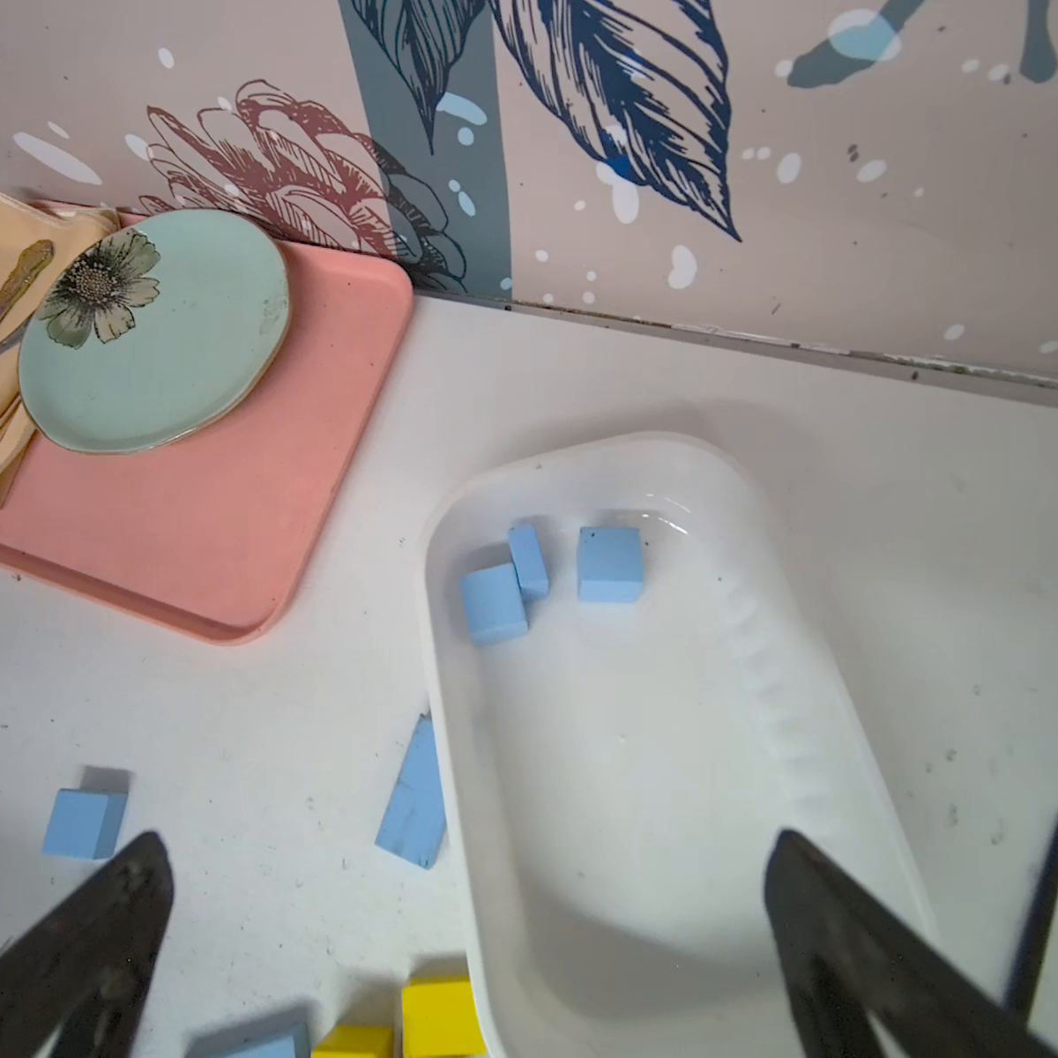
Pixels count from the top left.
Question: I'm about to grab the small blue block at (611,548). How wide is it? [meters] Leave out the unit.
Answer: 0.032

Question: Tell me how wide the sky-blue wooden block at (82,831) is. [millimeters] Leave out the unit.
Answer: 35

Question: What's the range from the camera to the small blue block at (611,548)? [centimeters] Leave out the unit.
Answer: 30.3

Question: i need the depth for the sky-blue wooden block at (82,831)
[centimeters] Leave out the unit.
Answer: 30.1

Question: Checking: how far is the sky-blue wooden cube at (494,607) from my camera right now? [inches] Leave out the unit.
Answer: 11.8

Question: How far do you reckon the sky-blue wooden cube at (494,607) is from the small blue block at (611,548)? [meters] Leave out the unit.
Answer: 0.066

